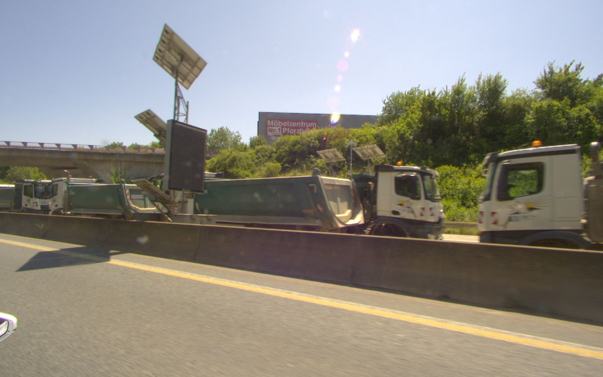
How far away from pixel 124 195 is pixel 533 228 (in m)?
16.5

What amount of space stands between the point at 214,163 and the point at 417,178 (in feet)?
140

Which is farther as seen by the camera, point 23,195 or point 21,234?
point 23,195

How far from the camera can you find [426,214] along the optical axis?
431 inches

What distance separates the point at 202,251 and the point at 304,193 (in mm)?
3692

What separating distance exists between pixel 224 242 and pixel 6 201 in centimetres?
2509

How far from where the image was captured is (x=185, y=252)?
7.97m

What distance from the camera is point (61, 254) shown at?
8459 millimetres

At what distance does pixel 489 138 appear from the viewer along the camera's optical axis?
31.7 metres

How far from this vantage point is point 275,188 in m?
10.9

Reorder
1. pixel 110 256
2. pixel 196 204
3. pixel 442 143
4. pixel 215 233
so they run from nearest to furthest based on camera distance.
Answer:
pixel 215 233 < pixel 110 256 < pixel 196 204 < pixel 442 143

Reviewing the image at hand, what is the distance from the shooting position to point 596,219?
21.6 ft

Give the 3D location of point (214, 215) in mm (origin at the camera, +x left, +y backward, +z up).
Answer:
(2724, -10374, -822)

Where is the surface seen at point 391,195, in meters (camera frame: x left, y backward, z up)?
(-3.18, -11.60, -0.25)

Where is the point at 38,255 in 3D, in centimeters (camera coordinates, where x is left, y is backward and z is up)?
(659, -832, -161)

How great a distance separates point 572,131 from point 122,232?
3278 cm

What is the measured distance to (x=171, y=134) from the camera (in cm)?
995

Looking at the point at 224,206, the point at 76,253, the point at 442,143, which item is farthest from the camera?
the point at 442,143

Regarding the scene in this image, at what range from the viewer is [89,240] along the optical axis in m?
10.3

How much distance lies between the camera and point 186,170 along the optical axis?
10.4 m

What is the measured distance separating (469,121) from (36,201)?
3535cm

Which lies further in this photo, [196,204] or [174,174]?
[196,204]
